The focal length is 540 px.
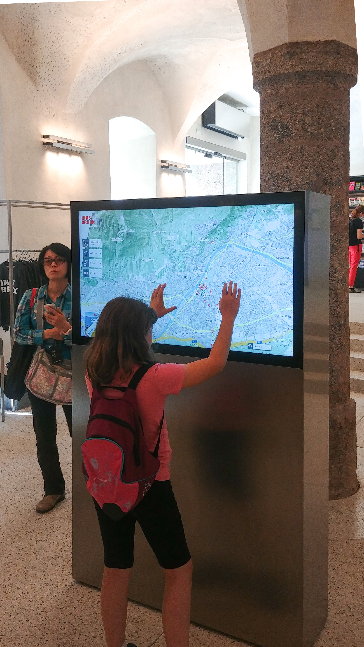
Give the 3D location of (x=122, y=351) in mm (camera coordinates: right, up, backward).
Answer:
(-168, -79, -1514)

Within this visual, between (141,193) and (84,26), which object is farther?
(141,193)

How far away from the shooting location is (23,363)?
3.12 metres

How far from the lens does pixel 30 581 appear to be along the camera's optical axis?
2.40 m

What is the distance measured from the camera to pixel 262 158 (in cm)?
315

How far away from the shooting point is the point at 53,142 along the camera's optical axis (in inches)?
286

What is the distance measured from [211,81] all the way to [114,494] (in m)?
9.46

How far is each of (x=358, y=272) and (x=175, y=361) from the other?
35.2 feet

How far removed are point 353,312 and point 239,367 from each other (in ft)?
20.7

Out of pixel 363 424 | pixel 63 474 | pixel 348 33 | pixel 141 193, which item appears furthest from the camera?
pixel 141 193

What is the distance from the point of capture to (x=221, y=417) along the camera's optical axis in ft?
6.38

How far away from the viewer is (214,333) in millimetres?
1879

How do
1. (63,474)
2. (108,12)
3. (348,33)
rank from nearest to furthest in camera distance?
1. (348,33)
2. (63,474)
3. (108,12)

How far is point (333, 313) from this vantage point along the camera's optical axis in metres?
3.12

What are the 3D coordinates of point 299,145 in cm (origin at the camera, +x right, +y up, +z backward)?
(65, 98, -298)

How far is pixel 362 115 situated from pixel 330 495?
5.64 meters

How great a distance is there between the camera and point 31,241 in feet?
23.9

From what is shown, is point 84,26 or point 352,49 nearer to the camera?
point 352,49

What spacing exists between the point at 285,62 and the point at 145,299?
1767mm

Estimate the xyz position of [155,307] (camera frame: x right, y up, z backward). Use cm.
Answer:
(-10, 6, -193)

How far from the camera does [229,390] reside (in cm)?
192

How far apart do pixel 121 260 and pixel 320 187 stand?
1469 mm

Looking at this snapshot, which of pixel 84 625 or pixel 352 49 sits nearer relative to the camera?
pixel 84 625
